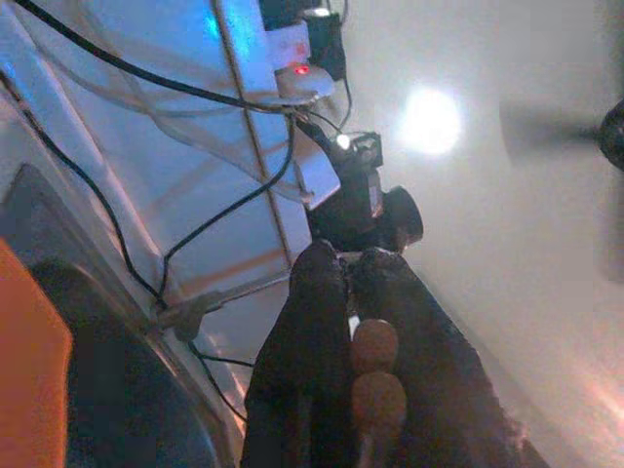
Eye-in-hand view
Question: Estimate the true distance between point (54,172) and point (266,154).
Answer: around 20.5 centimetres

Question: Please determine how far apart point (97,182) and point (253,176) are.
Answer: around 16.4 centimetres

Question: How much distance separates the camera from point (97,182)?
Answer: around 41.4 centimetres

Question: In terms of distance from the camera, by what margin does point (208,377) exceed point (83,77)?
Answer: around 29.4 centimetres

Question: point (54,172) vs point (292,186), which is further away
Answer: point (292,186)

Question: What's the camera depth reading for point (266,154)?
Answer: around 44.2 centimetres

Question: what depth is point (253,176) at
Answer: around 46.1 centimetres

